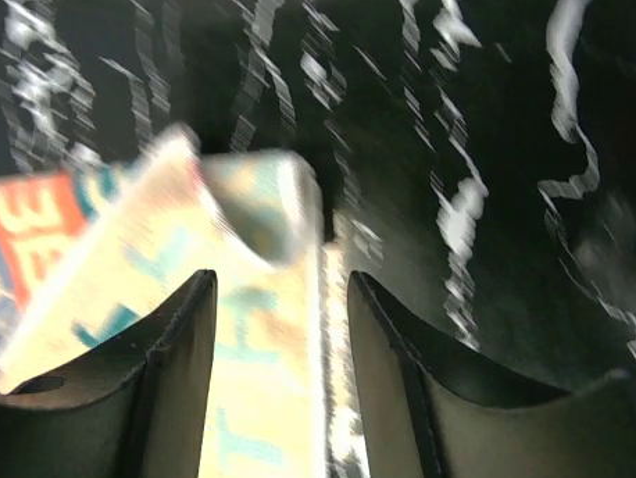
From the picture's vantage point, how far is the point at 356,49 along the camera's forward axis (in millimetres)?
212

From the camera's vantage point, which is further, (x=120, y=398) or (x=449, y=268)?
(x=449, y=268)

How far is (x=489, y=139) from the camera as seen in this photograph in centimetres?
19.9

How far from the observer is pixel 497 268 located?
0.674 feet

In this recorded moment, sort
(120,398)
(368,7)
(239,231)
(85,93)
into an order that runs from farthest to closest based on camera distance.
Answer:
(85,93), (239,231), (368,7), (120,398)

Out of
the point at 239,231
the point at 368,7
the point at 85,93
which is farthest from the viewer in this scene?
the point at 85,93

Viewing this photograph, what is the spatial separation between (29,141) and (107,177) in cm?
6.1

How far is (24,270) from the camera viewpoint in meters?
0.284

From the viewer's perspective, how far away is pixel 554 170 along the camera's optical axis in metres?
0.193

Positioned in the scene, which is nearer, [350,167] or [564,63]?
[564,63]

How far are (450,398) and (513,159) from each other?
5.84 inches

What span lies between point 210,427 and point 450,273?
0.136 m

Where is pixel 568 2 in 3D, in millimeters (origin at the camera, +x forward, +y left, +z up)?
(183, -84, 80)

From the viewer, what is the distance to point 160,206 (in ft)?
0.811

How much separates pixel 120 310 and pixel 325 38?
0.161 metres

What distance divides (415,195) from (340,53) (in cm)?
6.4

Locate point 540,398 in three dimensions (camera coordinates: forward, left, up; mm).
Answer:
(67, -27, -19)

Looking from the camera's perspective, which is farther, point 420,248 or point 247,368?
point 247,368

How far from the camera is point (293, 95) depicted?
22.5cm

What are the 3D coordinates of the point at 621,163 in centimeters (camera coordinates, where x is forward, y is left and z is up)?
(18.5, -10.1, 2.5)

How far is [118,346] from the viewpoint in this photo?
9.2 cm

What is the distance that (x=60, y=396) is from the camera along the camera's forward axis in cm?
6.7

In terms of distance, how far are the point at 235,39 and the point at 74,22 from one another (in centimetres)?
9.6
